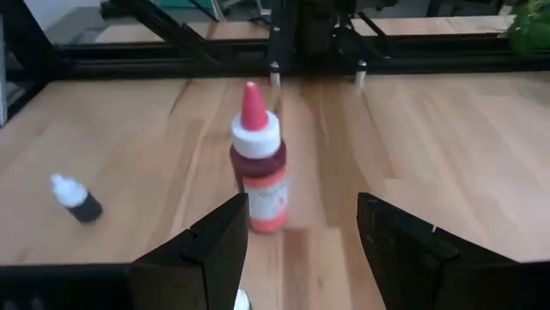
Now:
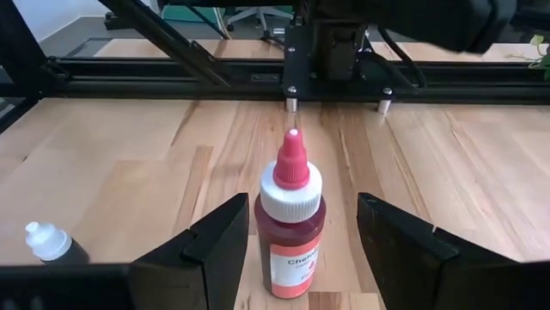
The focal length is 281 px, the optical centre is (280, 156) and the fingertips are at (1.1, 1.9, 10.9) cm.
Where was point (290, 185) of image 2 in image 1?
[254, 128]
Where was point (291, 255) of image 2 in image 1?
[261, 187]
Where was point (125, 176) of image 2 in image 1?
[128, 146]
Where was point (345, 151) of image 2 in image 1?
[323, 121]
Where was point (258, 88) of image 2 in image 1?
[244, 65]
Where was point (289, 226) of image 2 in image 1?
[255, 162]
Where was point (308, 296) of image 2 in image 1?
[283, 234]
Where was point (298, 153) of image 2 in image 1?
[259, 104]
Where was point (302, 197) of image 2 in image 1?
[264, 137]
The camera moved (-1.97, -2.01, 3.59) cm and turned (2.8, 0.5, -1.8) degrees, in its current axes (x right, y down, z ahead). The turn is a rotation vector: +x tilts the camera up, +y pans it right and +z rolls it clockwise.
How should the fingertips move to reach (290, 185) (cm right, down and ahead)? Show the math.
Same point in image 1: (254, 128)
Lens distortion: small
Without the rotation = (254, 128) rotated by (-2.8, -0.5, 1.8) degrees = (252, 141)
Disparity in y = 141 - 185 = -44 px
Pixels from centre = 141 - 156 = -15 px
Depth = (focal length * move down - pixels from centre * move ahead) / disparity = (281 * (-2.01) - (-15) * 3.59) / (-44) = (-564.81 - (-53.85)) / (-44) = -510.96 / (-44) = 11.6 cm
Right of the camera = (x - centre x) * depth / focal length = (290 - 280) * 11.6 / 281 = 0.4 cm
Down from the camera = (y - centre y) * depth / focal length = (185 - 156) * 11.6 / 281 = 1.2 cm
Offset = (right, down, depth) - fingertips = (0.4, 1.2, 11.6) - (1.1, 1.9, 10.9) = (-0.7, -0.7, 0.7) cm
Between the fingers? maybe
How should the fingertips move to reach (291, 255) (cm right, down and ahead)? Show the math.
Same point in image 1: (261, 187)
Lens distortion: small
Without the rotation = (261, 187) rotated by (-2.8, -0.5, 1.8) degrees = (257, 200)
Disparity in y = 200 - 255 = -55 px
Pixels from centre = 200 - 156 = 44 px
Depth = (focal length * move down - pixels from centre * move ahead) / disparity = (281 * (-2.01) - 44 * 3.59) / (-55) = (-564.81 - 157.96) / (-55) = -722.77 / (-55) = 13.1 cm
Right of the camera = (x - centre x) * depth / focal length = (291 - 280) * 13.1 / 281 = 0.5 cm
Down from the camera = (y - centre y) * depth / focal length = (255 - 156) * 13.1 / 281 = 4.6 cm
Offset = (right, down, depth) - fingertips = (0.5, 4.6, 13.1) - (1.1, 1.9, 10.9) = (-0.6, 2.7, 2.2) cm
Between the fingers? no
